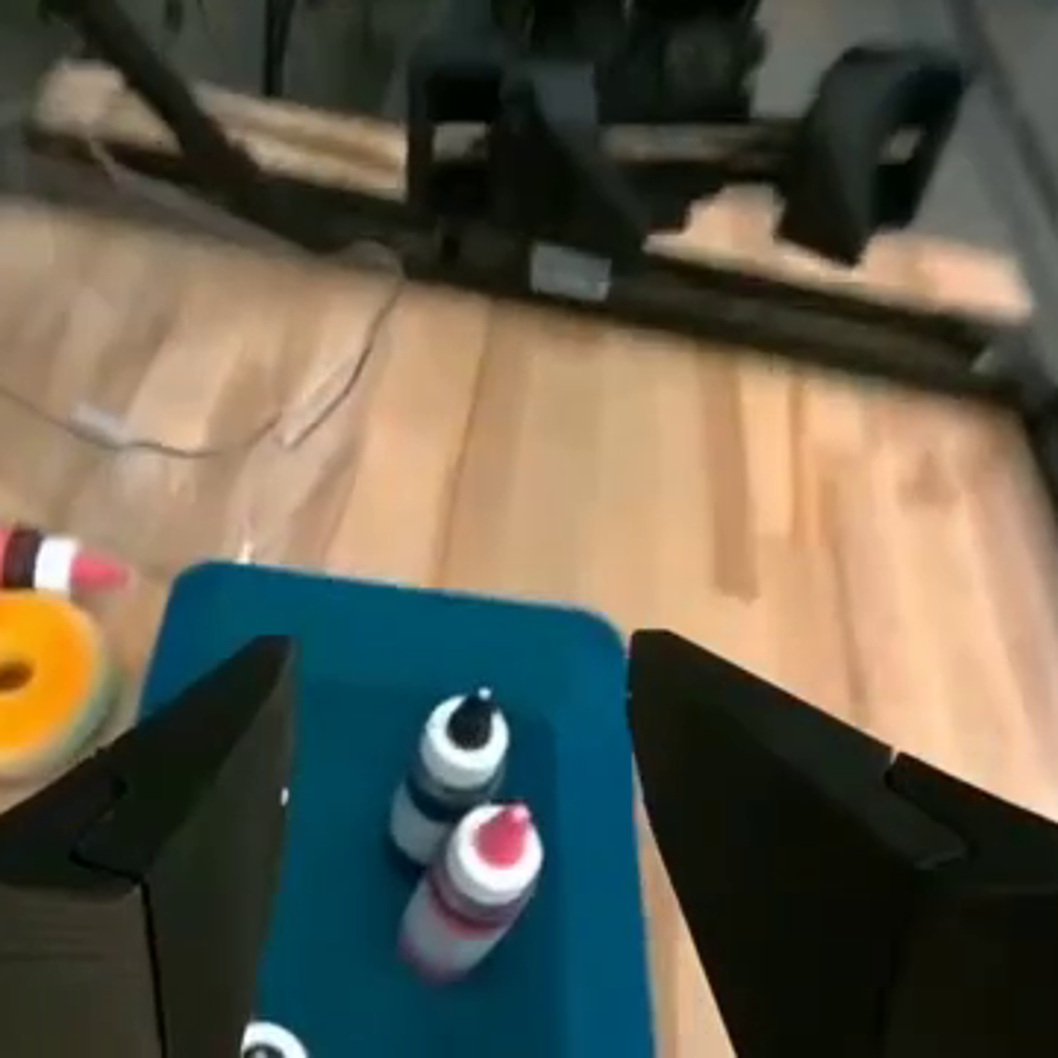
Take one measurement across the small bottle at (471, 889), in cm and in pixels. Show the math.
True span ≈ 3.1 cm
Endpoints: (432, 864), (516, 918)
Span in the image = √((516 - 432)² + (918 - 864)²) = 100 px
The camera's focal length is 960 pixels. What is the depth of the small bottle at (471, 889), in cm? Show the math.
Distance = focal length · true span / span in the image = 960 · 3.1 / 100 = 29.8 cm
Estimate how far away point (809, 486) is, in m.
0.55
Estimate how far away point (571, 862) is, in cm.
38.8
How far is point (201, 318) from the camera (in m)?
0.58
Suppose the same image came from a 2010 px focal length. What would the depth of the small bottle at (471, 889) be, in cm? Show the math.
Distance = focal length · true span / span in the image = 2010 · 3.1 / 100 = 62.3 cm
